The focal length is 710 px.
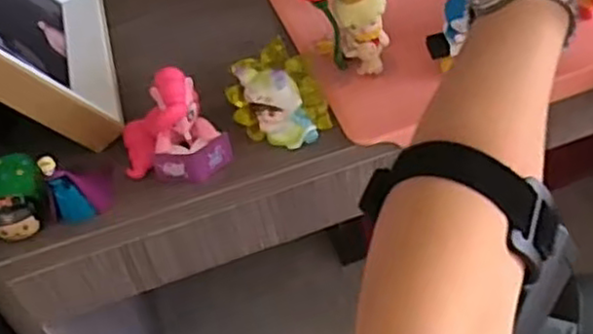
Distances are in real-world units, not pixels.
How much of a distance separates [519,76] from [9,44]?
0.330 meters

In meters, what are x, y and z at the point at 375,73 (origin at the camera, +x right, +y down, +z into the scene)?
(0.056, -0.067, 0.507)

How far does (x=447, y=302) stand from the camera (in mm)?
249

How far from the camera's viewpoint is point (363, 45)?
19.33 inches

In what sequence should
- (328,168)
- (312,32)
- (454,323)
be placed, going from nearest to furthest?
(454,323)
(328,168)
(312,32)

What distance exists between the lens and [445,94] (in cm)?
33.6

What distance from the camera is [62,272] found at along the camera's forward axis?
0.470m

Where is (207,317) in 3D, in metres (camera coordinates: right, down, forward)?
(-0.148, 0.252, 1.188)

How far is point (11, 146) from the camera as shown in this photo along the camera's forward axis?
0.513 m

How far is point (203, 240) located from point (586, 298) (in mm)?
634

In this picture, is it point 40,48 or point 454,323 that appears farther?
point 40,48

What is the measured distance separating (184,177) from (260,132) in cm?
6.1

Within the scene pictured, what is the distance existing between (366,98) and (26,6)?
259 millimetres

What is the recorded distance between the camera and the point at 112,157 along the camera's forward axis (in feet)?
1.585

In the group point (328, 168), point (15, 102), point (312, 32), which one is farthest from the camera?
point (312, 32)

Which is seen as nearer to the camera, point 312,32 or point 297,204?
point 297,204

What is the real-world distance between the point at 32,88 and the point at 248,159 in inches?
5.65

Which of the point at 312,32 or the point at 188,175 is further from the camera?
the point at 312,32

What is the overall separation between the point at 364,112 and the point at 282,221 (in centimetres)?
9.6

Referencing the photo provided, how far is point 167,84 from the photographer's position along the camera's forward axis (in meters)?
0.426

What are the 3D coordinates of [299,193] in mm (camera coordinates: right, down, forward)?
(2, 18, 491)

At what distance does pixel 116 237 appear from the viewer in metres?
0.469

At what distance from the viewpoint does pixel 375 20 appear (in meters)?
0.484
